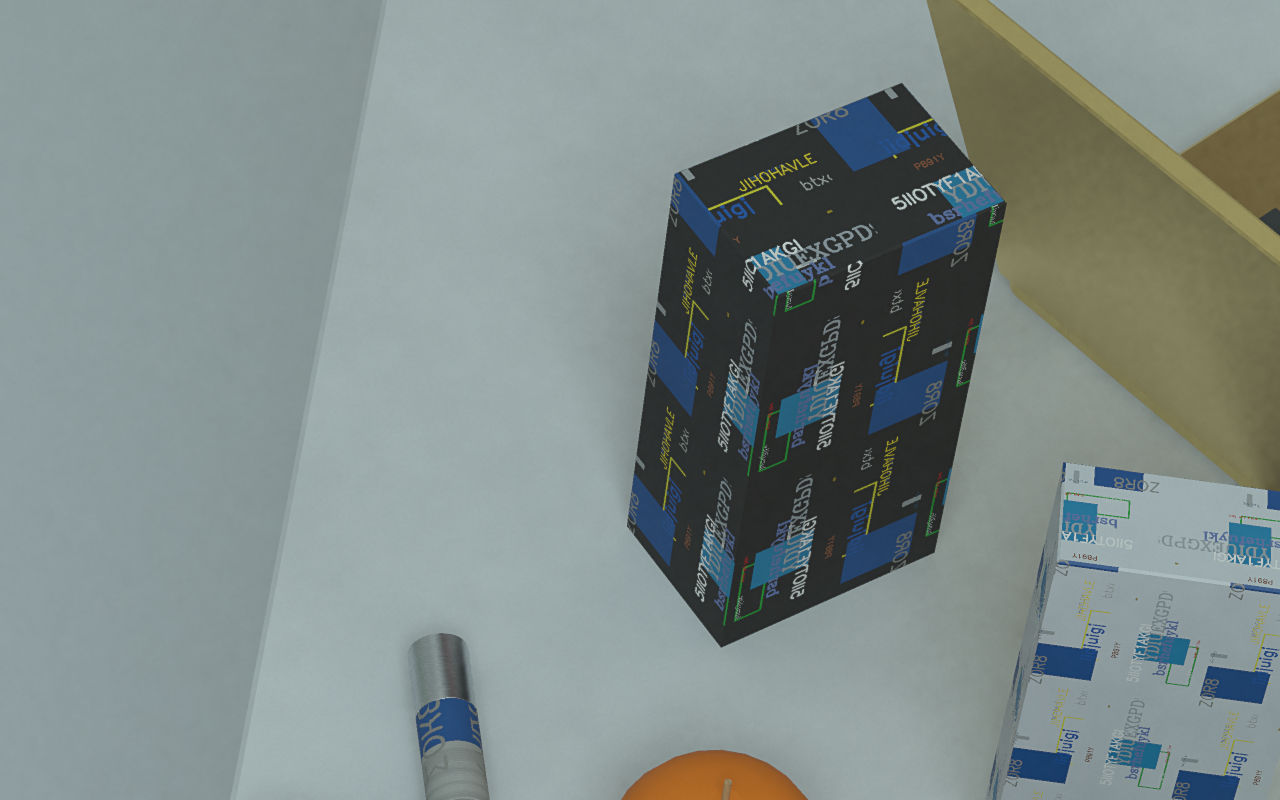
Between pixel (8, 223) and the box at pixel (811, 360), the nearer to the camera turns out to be the box at pixel (811, 360).
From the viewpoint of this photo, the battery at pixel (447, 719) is 1.7 meters away.
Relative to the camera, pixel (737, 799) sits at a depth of 1.7 meters.
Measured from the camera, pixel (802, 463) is 1.7 meters away.
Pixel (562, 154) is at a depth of 1.9 meters.
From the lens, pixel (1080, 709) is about 1.6 meters away.
